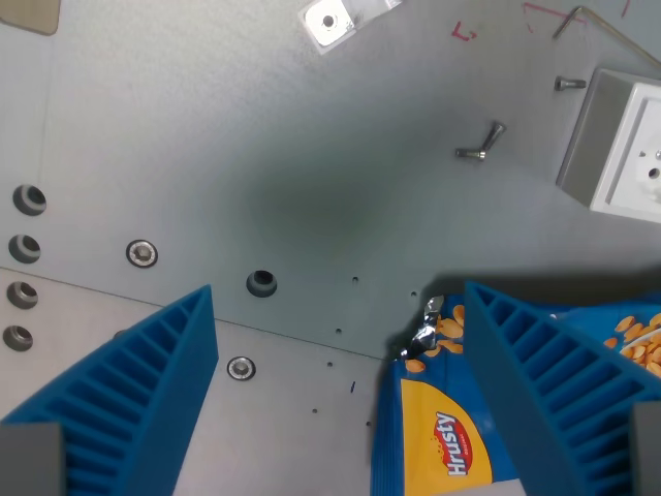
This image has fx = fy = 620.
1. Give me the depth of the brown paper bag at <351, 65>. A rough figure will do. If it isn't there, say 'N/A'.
N/A
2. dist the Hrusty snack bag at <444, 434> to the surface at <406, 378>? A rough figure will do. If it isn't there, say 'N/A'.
about 5 centimeters
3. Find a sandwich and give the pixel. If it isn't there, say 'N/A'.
N/A
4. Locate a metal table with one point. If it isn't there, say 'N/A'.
<310, 155>
